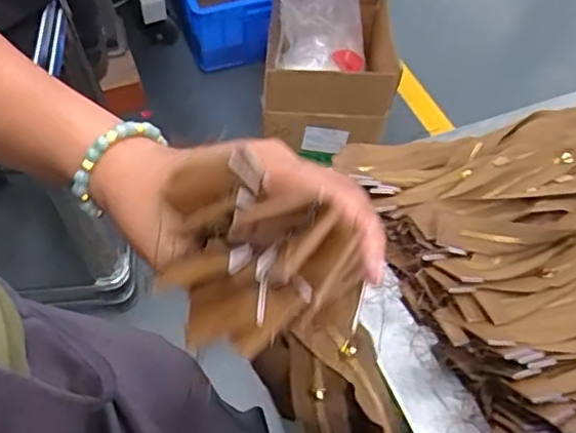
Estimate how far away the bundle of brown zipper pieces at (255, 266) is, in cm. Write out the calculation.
Opposite edges: (297, 198), (192, 350)
Actual size ≈ 7.0 cm
Size in pixels = √((297 − 192)² + (350 − 198)²) = 185 px
Focal length ≈ 620 px
Distance = focal length × actual size / size in pixels = 620 × 7.0 / 185 = 23.5 cm
